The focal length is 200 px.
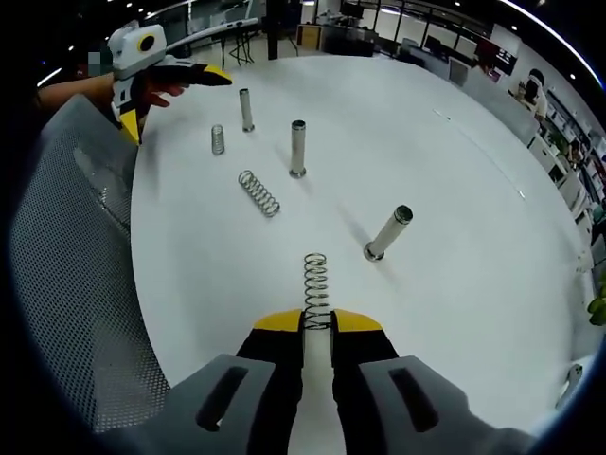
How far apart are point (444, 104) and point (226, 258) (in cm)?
64.2

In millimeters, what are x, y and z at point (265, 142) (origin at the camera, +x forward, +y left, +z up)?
(225, 55, 98)

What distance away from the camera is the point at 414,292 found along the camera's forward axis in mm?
139

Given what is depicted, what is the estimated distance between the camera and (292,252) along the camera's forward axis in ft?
0.503

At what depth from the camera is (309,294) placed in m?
0.137

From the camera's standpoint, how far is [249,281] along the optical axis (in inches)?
5.48

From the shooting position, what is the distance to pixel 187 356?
0.335ft

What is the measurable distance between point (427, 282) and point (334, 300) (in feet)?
0.270

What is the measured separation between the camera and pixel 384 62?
623 mm

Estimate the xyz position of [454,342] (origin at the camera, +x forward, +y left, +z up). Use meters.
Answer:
(0.114, -0.122, -0.101)

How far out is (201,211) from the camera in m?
0.168

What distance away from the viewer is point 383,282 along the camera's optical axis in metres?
0.143

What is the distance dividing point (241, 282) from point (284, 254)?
0.039 meters

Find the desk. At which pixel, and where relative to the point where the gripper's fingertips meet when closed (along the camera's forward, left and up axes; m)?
(454, 190), offset (0.083, -0.182, 0.105)

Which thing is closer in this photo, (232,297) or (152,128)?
(232,297)

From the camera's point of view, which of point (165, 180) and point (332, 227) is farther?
point (165, 180)

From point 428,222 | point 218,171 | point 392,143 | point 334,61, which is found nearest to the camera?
point 428,222

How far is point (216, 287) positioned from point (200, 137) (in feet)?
0.697
